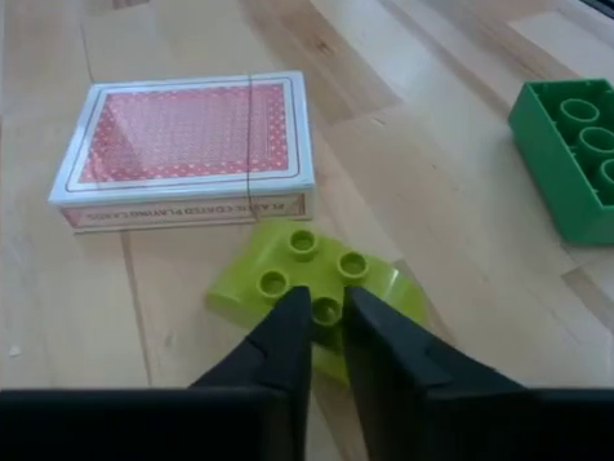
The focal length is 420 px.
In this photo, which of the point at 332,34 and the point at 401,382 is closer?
the point at 401,382

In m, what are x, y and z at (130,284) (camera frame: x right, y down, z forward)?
(-0.060, 0.018, 0.140)

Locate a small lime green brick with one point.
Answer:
[316,288]

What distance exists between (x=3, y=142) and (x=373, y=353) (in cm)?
19.4

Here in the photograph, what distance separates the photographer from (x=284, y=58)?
0.217m

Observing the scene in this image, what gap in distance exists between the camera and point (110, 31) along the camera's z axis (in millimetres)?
238

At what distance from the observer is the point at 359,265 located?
11.9 cm

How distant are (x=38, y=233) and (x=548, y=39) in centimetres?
26.0

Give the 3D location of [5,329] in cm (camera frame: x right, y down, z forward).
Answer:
(-9.8, 3.2, 13.1)

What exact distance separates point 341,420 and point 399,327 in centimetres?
4.9

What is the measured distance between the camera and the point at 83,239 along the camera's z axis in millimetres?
152

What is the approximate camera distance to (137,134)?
6.23 inches

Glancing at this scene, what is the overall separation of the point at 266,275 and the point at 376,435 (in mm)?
52

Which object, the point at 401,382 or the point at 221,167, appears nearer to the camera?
the point at 401,382

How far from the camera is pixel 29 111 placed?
0.644ft

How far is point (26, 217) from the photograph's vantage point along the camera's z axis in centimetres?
15.8

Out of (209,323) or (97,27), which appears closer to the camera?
(209,323)

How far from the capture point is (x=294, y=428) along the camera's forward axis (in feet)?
0.203
